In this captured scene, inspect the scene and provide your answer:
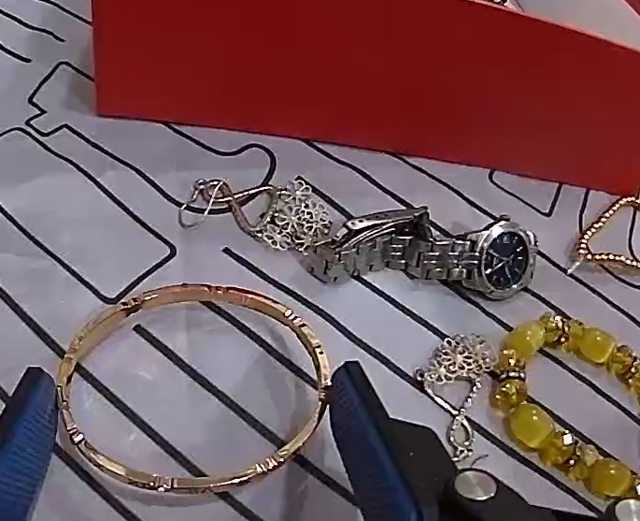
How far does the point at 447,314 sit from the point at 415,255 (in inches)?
0.80

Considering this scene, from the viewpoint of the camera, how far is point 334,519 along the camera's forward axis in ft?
0.415

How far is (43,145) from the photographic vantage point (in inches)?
6.70

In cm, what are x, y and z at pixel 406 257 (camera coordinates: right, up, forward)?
(2.7, 0.1, 17.6)

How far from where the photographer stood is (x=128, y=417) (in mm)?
128

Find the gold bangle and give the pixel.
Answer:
[193,391]

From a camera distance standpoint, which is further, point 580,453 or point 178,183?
point 178,183

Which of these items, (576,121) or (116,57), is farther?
(576,121)

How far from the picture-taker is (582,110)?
0.616 ft

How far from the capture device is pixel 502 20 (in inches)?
6.25

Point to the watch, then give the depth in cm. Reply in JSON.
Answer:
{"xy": [432, 248], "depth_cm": 17.5}

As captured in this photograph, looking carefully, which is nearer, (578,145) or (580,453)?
(580,453)

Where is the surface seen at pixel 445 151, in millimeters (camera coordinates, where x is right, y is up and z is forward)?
(47, 38, 204)

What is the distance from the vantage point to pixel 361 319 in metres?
0.162

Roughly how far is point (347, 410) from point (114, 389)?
58mm

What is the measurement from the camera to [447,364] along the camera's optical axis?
0.517ft

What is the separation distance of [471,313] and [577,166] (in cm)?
8.5

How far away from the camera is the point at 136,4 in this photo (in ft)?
0.495

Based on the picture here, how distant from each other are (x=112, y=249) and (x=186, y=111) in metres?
0.058
